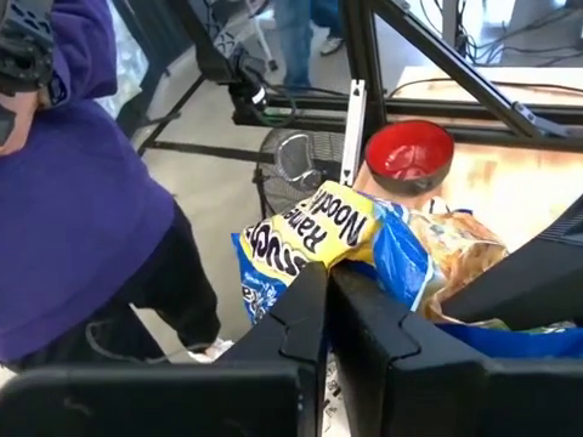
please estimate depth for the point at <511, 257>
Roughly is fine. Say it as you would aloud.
one hundred one millimetres

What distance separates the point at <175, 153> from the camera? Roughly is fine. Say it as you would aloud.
two thousand two hundred thirty-four millimetres

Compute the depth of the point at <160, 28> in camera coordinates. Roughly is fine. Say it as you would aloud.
two thousand seven hundred one millimetres

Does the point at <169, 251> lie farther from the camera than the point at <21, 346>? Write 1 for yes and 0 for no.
1

